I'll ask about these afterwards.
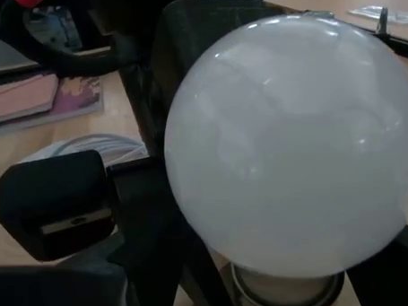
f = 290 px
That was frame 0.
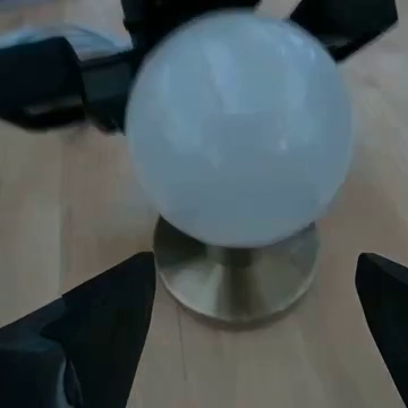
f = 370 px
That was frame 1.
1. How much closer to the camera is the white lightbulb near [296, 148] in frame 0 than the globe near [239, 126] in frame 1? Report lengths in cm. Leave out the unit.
5.5
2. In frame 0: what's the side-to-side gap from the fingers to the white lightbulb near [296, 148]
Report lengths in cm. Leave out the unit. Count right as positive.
0.2
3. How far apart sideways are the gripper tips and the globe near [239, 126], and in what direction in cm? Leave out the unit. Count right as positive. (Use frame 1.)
-0.5
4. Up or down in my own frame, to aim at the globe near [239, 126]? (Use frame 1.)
up
